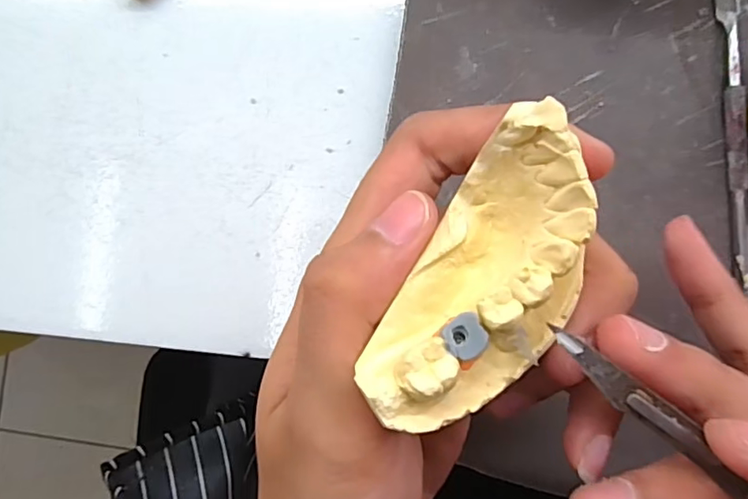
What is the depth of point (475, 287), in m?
0.10
